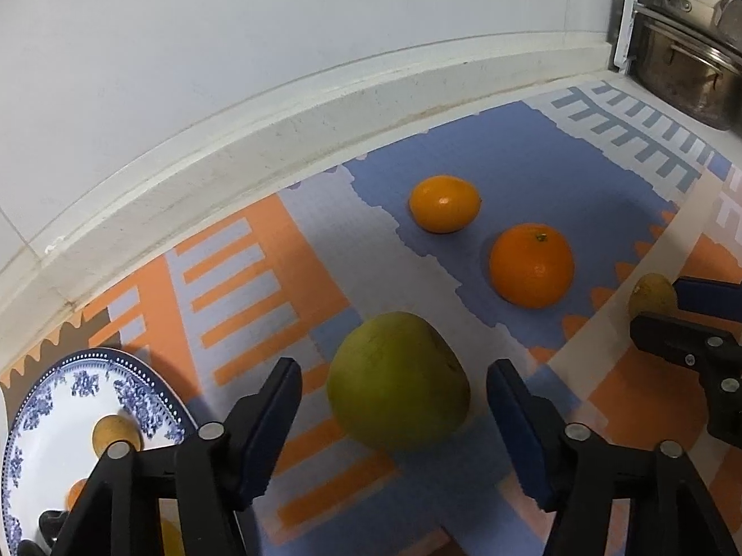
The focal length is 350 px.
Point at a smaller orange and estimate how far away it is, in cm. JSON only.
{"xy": [446, 204], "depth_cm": 17.3}
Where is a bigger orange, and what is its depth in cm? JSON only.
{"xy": [530, 262], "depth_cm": 13.8}
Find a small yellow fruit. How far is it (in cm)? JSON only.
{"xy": [655, 293], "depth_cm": 12.8}
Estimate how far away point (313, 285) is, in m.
0.174
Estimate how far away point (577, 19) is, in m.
0.307
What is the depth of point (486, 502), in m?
0.106
